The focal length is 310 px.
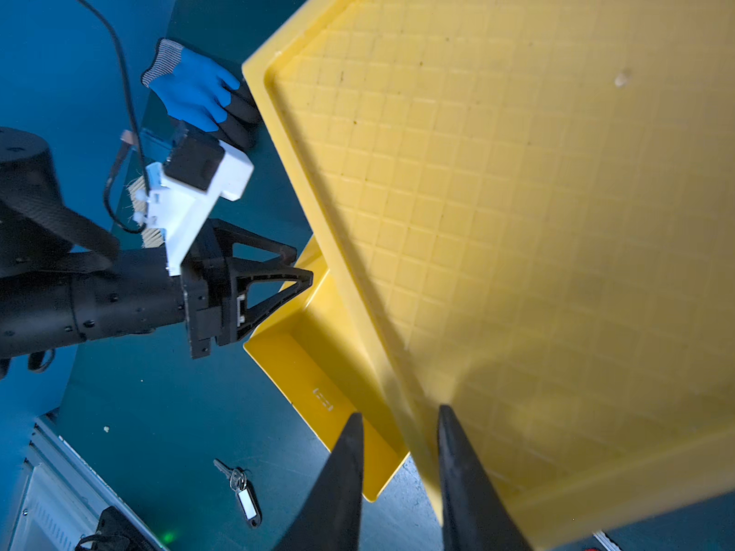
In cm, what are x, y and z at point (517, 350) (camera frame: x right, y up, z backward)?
(4.8, -2.2, -9.4)

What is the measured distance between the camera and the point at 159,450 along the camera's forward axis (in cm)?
46.5

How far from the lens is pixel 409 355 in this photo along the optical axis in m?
0.107

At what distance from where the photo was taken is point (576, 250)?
0.088 meters

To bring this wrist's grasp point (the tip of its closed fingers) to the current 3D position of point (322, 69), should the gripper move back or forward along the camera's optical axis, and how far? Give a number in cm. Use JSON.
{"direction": "forward", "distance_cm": 2.8}

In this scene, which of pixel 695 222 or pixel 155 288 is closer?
pixel 695 222

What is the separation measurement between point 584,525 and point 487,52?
136 mm

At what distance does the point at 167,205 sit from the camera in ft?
0.645

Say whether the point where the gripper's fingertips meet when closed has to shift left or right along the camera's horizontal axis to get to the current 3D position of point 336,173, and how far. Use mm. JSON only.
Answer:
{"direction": "left", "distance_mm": 21}

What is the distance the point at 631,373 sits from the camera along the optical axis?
0.081 meters

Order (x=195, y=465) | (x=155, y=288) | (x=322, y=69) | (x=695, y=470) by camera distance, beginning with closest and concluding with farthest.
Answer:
(x=695, y=470)
(x=322, y=69)
(x=155, y=288)
(x=195, y=465)

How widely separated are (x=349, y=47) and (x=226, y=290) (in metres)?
0.167

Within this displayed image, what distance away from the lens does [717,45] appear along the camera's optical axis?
2.91 inches

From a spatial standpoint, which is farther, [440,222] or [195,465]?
[195,465]

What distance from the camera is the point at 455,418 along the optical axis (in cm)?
9.3

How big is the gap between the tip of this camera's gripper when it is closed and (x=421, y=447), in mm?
11

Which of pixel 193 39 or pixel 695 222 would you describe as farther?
pixel 193 39

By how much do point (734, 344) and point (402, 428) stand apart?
9.4 centimetres

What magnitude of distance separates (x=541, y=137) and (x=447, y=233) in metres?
0.041

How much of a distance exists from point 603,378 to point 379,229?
8.2cm

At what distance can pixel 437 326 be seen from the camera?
104 millimetres

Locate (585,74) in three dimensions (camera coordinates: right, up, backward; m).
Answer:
(0.067, 0.058, -0.087)

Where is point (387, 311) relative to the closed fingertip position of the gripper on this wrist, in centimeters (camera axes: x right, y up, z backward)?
(-0.1, 3.5, -1.4)

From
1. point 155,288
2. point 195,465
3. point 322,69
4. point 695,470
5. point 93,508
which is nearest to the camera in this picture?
point 695,470

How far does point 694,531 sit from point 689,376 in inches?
10.66

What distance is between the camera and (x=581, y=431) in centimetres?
8.6

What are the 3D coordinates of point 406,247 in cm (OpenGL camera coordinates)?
(1.5, 1.0, -10.9)
